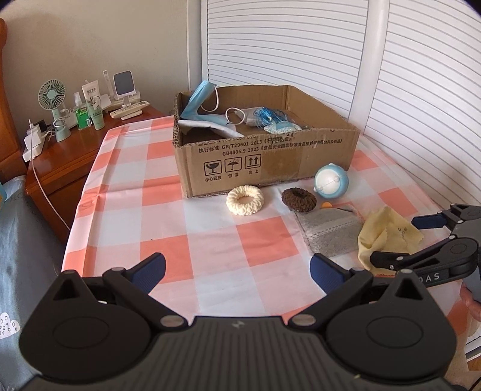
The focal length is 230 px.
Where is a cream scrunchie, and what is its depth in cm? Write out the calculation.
Pixel: (241, 209)
Endpoints: (226, 200), (263, 200)
Apparent size = 263 - 226 = 37 px
Physical size: about 4.3 cm
Depth = focal length * physical size / apparent size = 230 * 4.3 / 37 = 26.7 cm
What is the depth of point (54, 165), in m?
0.434
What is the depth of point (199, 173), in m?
0.251
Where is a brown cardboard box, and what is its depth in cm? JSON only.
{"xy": [212, 164], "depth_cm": 24.8}
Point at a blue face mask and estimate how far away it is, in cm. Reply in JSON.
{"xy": [206, 87], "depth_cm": 37.2}
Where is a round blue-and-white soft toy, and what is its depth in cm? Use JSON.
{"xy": [331, 181], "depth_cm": 25.4}
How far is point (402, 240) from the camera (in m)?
0.214
